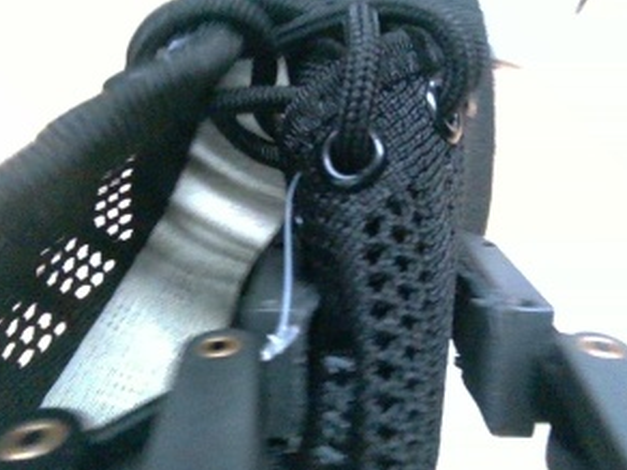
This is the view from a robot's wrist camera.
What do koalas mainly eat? Eucalyptus leaves
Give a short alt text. Gripper holding black mesh lace-up item
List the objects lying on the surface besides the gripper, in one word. Shoe
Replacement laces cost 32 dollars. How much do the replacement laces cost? The replacement laces cost 32 dollars.
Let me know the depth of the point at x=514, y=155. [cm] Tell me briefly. Roughly 17.4 cm from the viewpoint.
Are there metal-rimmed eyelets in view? Yes, there are.
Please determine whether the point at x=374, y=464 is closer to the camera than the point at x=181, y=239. Yes
